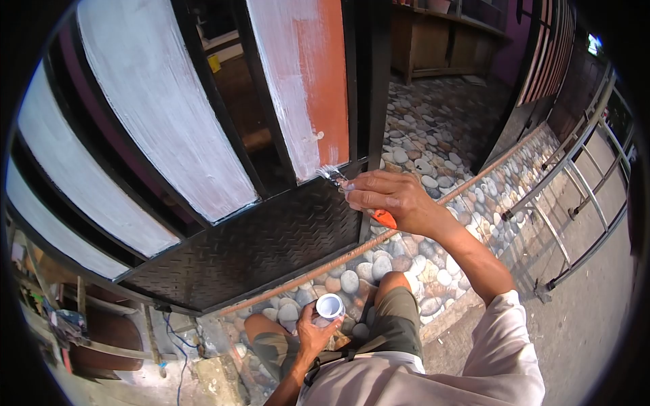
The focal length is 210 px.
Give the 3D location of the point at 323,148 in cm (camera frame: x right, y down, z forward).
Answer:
(-0.2, -8.5, 31.6)

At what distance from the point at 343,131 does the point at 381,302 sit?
0.532 meters

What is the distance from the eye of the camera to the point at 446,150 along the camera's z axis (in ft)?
3.300

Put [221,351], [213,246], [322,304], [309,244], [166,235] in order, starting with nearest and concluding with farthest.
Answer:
[166,235], [213,246], [322,304], [309,244], [221,351]

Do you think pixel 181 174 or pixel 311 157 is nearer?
pixel 181 174

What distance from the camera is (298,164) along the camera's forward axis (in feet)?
1.044

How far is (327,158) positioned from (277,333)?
1.827 feet

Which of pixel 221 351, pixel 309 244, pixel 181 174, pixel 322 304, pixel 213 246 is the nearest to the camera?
pixel 181 174

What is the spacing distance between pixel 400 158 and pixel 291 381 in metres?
1.019

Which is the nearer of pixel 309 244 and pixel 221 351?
pixel 309 244

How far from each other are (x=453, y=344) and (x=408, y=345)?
0.391 meters

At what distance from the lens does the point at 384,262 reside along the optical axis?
755 millimetres

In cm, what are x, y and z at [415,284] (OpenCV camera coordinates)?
(35.4, 31.8, 71.9)

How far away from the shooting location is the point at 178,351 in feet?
2.139

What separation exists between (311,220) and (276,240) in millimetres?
94

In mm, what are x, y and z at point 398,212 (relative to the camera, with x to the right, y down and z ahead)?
(82, 10, 222)

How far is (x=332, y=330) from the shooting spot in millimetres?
389

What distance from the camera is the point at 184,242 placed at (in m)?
0.315

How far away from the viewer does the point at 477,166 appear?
886 mm

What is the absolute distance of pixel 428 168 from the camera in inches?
37.12

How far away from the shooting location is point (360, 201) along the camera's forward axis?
238 mm

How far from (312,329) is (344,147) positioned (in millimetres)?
369
